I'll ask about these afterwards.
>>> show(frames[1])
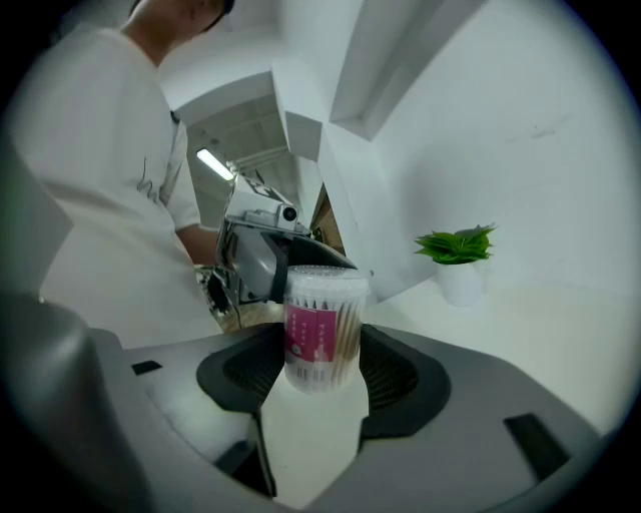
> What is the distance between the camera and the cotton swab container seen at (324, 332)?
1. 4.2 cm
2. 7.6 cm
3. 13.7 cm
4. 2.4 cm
2
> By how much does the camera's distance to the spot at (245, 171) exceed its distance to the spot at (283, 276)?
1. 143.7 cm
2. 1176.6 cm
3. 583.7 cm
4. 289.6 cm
4
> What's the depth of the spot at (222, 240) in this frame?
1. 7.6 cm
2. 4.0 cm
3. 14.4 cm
3
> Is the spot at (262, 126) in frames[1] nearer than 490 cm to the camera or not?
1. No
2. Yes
2
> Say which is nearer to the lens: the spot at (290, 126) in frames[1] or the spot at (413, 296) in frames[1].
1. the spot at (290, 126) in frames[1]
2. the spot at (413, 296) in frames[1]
2
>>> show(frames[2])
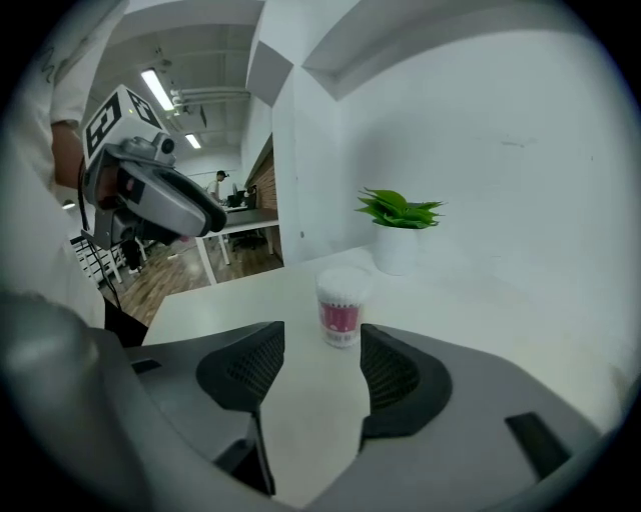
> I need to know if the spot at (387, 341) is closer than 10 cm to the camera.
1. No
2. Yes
2
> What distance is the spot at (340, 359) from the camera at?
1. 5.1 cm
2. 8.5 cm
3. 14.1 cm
3
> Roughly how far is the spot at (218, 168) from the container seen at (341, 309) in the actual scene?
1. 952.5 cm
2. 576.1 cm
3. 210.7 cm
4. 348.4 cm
2
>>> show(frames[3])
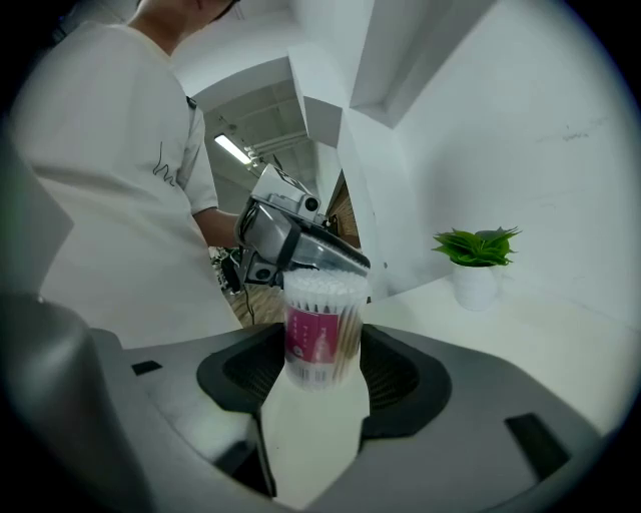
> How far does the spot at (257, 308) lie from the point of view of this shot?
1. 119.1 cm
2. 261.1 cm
2
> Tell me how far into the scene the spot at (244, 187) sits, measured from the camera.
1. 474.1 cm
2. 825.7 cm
1
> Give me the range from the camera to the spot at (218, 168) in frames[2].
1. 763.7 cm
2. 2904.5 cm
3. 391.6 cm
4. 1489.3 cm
3
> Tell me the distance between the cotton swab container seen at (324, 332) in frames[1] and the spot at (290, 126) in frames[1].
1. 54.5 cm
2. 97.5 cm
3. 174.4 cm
2
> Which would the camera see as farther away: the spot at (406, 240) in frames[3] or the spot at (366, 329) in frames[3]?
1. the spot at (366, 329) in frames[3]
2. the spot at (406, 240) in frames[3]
2
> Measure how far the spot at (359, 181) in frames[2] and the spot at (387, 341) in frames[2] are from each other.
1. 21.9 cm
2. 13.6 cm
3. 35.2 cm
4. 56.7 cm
4
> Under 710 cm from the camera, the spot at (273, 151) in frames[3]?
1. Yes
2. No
1
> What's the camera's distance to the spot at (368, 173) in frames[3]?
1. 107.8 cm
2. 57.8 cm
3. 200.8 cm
2
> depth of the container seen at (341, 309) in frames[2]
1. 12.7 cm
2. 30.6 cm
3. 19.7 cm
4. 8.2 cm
1
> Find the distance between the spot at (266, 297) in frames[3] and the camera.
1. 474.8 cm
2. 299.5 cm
2
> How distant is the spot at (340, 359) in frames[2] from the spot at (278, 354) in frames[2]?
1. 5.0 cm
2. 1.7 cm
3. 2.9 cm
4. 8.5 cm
4
